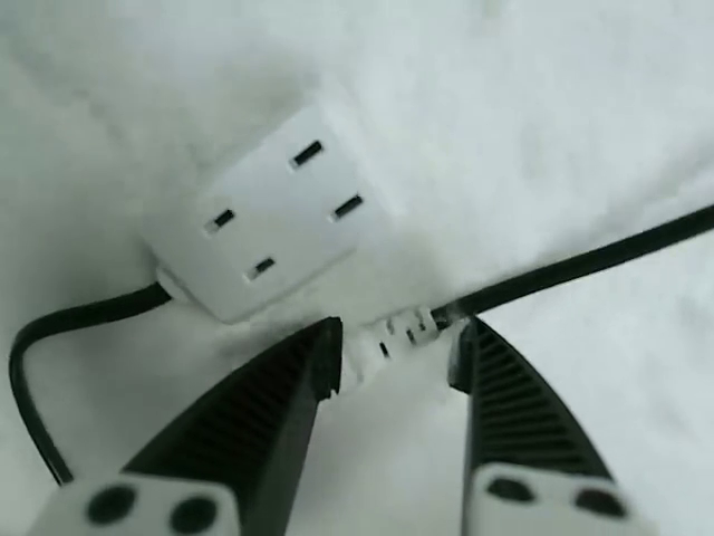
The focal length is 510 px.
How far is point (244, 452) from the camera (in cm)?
8.8
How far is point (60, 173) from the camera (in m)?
0.12
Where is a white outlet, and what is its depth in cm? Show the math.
Pixel: (291, 207)
Edges: (225, 167), (303, 283)
Apparent span = √((303 − 225)² + (283 − 167)²) = 140 px
Actual span ≈ 3.1 cm
Depth = focal length × actual span / apparent span = 510 × 3.1 / 140 = 11.3 cm
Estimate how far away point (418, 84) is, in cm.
10.4
